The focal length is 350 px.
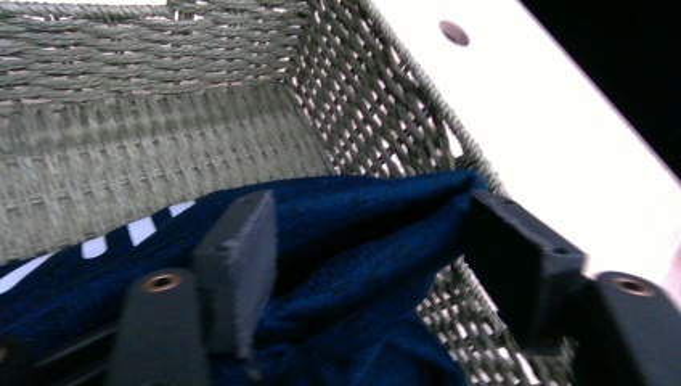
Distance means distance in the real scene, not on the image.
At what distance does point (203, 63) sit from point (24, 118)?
0.105 m

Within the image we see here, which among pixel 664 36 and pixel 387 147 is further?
pixel 664 36

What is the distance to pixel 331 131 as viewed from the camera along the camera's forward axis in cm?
25.4

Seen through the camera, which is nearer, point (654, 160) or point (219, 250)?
point (219, 250)

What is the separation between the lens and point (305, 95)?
27.0 cm

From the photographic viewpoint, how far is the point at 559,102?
19.48 inches

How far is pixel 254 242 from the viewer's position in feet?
0.261

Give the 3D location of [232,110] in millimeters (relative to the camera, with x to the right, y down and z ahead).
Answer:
(-81, -62, 258)

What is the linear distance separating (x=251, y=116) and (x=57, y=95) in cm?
11.6

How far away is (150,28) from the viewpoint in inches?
7.70

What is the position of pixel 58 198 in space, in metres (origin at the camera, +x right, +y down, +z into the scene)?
(-0.154, 0.003, 0.189)

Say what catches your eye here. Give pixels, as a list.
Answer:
- dark blue cloth [362, 234]

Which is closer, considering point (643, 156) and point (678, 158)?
point (643, 156)

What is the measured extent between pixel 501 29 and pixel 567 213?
31.0 centimetres

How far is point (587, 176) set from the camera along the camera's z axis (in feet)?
1.413

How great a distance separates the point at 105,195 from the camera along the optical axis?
198mm

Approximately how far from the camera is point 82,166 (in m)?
0.201

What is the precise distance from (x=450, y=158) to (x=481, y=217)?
0.280 ft
